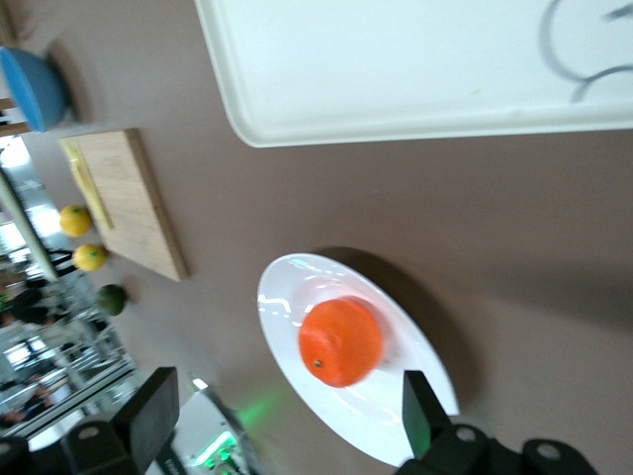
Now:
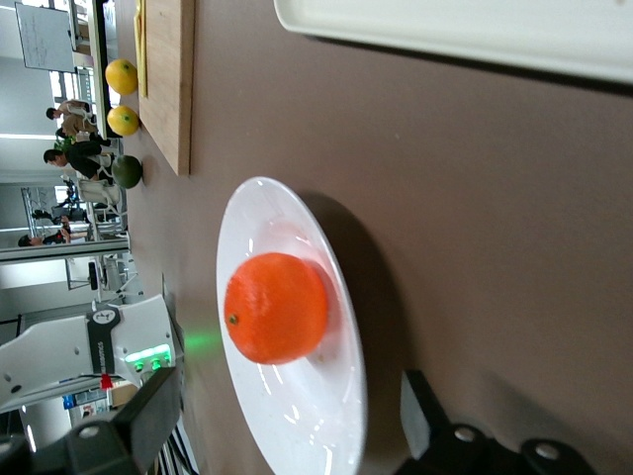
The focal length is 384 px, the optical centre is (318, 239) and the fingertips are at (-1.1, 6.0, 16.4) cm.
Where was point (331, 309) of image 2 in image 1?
[379, 322]
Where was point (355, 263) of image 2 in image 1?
[386, 281]
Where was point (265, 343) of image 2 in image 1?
[350, 367]
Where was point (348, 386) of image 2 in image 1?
[418, 369]
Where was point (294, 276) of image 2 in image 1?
[345, 312]
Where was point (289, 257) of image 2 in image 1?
[333, 301]
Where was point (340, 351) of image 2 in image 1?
[400, 348]
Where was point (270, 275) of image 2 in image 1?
[330, 319]
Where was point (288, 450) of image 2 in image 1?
[395, 443]
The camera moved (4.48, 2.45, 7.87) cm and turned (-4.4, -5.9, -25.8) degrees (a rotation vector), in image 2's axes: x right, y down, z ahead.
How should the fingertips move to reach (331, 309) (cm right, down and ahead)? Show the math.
Match in image 1: (379, 322)
Lens distortion: small
Without the rotation = (379, 322) rotated by (4.4, 5.9, 25.8) degrees = (382, 321)
Shift in x = 382 − 331 = 51 px
Pixels from centre = 382 − 318 = 64 px
Depth = (focal length × move right − pixels from centre × move ahead) ÷ shift = (384 × 4.48 − 64 × 7.87) ÷ 51 = (1720.32 − 503.68) ÷ 51 = 1216.64 ÷ 51 = 23.9 cm
Right of the camera = (x − centre x) × depth ÷ focal length = (331 − 318) × 23.9 ÷ 384 = 0.8 cm
Down from the camera = (y − centre y) × depth ÷ focal length = (309 − 239) × 23.9 ÷ 384 = 4.4 cm
From the fingertips = (right, down, depth) − fingertips = (0.8, 4.4, 23.9) − (-1.1, 6.0, 16.4) = (1.9, -1.6, 7.5) cm
Would the fingertips close on that exact spot? no
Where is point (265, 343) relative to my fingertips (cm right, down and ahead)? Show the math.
Match in image 1: (350, 367)
Lens distortion: small
Without the rotation = (350, 367) rotated by (4.4, 5.9, 25.8) degrees = (336, 346)
Shift in x = 336 − 265 = 71 px
Pixels from centre = 336 − 318 = 18 px
Depth = (focal length × move right − pixels from centre × move ahead) ÷ shift = (384 × 4.48 − 18 × 7.87) ÷ 71 = (1720.32 − 141.66) ÷ 71 = 1578.66 ÷ 71 = 22.2 cm
Right of the camera = (x − centre x) × depth ÷ focal length = (265 − 318) × 22.2 ÷ 384 = -3.1 cm
Down from the camera = (y − centre y) × depth ÷ focal length = (343 − 239) × 22.2 ÷ 384 = 6.0 cm
From the fingertips = (right, down, depth) − fingertips = (-3.1, 6.0, 22.2) − (-1.1, 6.0, 16.4) = (-2.0, 0.0, 5.8) cm
Would the fingertips close on that exact spot? no
